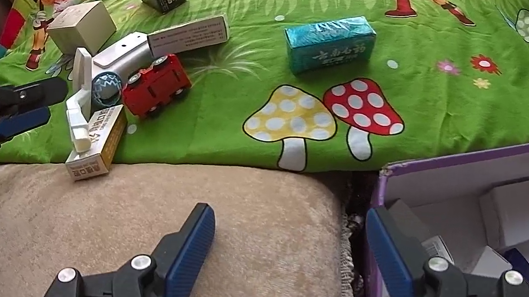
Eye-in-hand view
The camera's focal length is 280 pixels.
the medicine box located at (x=315, y=45) est. width:
3.6 cm
distance camera to the red truck:
20.2 cm
